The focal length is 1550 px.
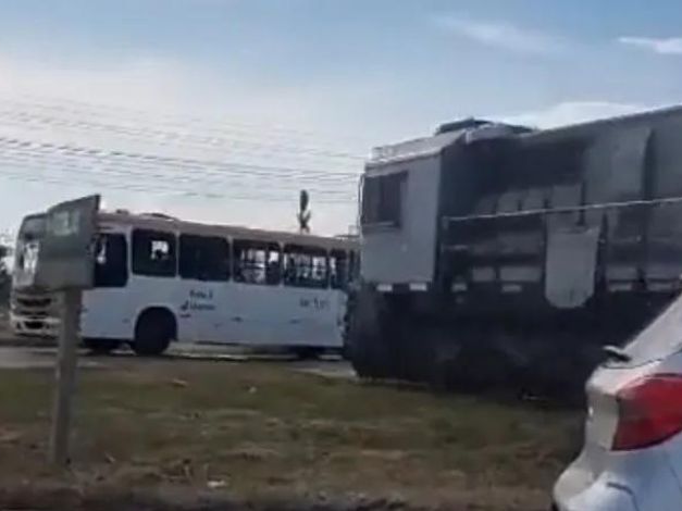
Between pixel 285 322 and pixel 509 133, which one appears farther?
pixel 285 322

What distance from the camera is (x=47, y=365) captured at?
2724 cm

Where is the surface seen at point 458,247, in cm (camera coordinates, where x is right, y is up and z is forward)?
(168, 12, 2211)

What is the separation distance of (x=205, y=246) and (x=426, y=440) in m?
20.7

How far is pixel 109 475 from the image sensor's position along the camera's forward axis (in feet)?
39.0

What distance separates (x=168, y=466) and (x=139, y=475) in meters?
0.72

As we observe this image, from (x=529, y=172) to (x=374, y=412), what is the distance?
4.90 m

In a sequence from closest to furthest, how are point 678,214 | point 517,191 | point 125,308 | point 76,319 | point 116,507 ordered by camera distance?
point 116,507, point 76,319, point 678,214, point 517,191, point 125,308

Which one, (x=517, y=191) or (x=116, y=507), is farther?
(x=517, y=191)

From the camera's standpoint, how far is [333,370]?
31.5m

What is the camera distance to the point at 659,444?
5.45 meters

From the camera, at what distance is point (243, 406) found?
735 inches

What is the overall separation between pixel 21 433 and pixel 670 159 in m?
8.53

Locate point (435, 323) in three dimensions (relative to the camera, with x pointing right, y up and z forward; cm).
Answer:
(140, -101, 2298)

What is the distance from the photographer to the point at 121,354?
34.8m

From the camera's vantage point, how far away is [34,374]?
2378cm

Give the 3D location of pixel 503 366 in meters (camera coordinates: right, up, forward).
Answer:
(2.25, -1.55, 21.55)

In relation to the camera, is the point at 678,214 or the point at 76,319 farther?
the point at 678,214

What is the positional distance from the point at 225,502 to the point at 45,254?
414 centimetres

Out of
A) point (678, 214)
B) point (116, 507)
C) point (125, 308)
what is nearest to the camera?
point (116, 507)

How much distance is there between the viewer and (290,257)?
3702 cm

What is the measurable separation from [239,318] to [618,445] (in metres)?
30.4

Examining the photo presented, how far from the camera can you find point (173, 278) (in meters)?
35.1
